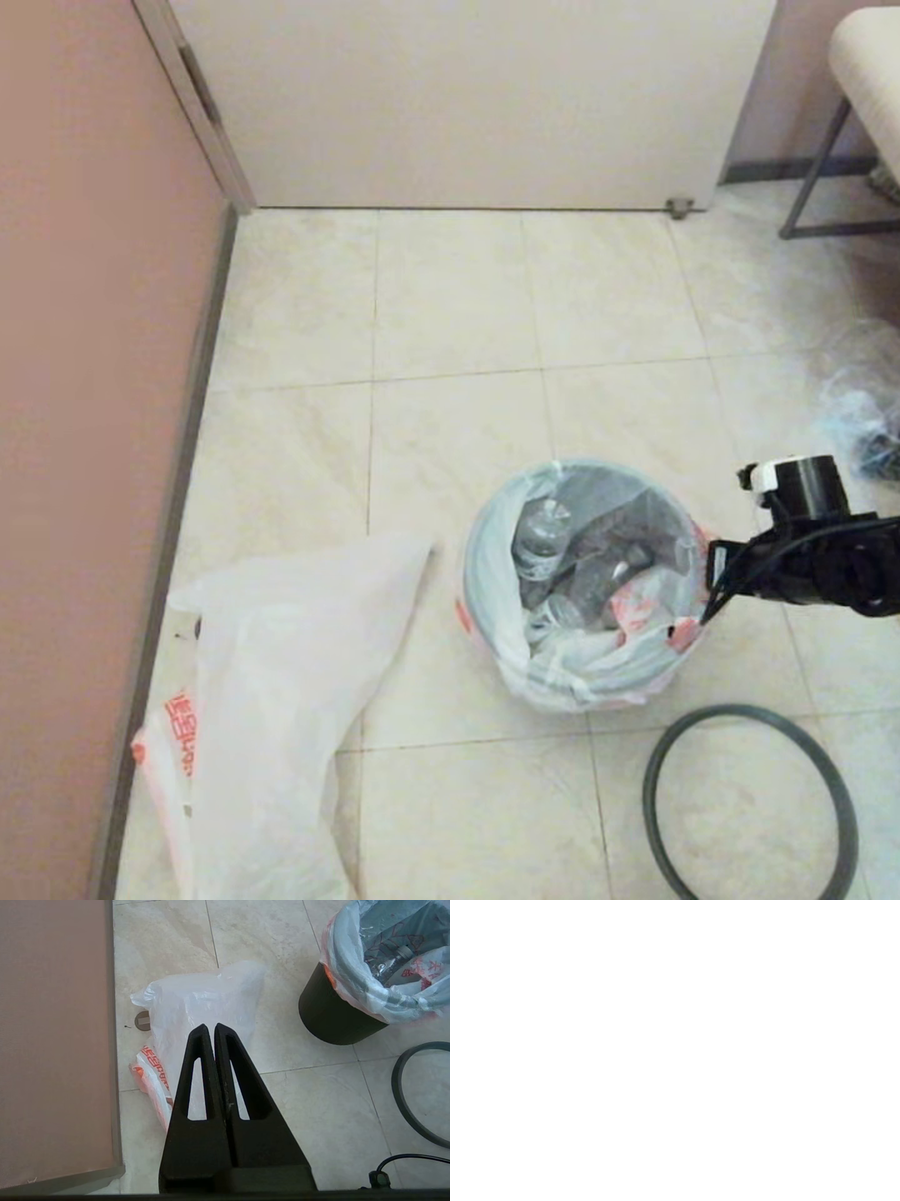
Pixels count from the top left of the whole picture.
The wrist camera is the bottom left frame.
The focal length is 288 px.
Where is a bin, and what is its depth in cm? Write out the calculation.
Pixel: (326, 1020)
Endpoints: (304, 987), (361, 1040)
Size in the image = √((361 - 304)² + (1040 - 987)²) = 78 px
Real size ≈ 18.6 cm
Depth = focal length × real size / size in the image = 288 × 18.6 / 78 = 68.7 cm
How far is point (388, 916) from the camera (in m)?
0.58
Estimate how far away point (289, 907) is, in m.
0.92
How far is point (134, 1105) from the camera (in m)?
0.68
